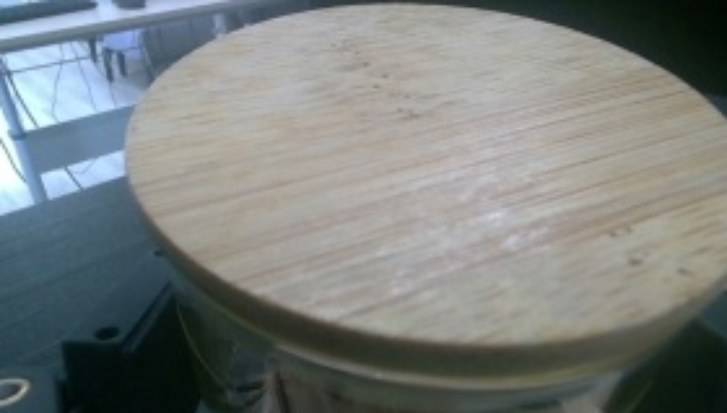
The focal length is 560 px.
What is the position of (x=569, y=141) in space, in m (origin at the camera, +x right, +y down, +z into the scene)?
(0.027, -0.008, 0.074)

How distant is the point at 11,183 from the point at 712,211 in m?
2.69

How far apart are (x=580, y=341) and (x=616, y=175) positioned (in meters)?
0.03

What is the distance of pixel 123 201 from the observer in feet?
0.89

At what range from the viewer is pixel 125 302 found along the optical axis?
0.248 ft

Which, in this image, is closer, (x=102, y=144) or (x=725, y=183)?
(x=725, y=183)

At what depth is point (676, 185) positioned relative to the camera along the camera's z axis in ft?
0.22

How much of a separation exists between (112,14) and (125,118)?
0.47m

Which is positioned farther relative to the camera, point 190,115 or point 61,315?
point 61,315

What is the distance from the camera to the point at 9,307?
196 millimetres

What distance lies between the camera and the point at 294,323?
5.1cm

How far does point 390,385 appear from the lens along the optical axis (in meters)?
0.05

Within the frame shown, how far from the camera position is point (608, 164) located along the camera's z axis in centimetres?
7.0

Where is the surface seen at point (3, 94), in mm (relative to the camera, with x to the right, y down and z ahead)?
(-1005, -311, 1549)

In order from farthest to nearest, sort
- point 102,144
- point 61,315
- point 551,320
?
1. point 102,144
2. point 61,315
3. point 551,320

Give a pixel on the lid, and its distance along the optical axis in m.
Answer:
(442, 180), 0.066 m

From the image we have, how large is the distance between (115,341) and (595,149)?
0.06m

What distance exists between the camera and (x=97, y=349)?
6.6 centimetres
